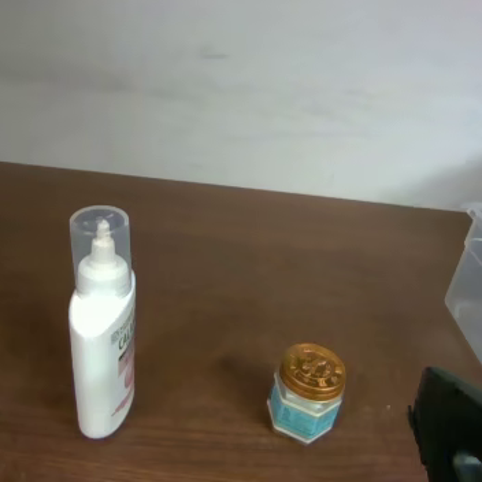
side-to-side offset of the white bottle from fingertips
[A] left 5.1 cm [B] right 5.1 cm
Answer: [A] left 5.1 cm
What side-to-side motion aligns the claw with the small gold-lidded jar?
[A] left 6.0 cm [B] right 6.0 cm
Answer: [B] right 6.0 cm
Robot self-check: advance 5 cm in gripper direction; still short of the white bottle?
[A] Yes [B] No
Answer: [A] Yes
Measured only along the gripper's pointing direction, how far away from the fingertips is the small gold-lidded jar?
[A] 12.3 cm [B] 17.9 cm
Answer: [A] 12.3 cm
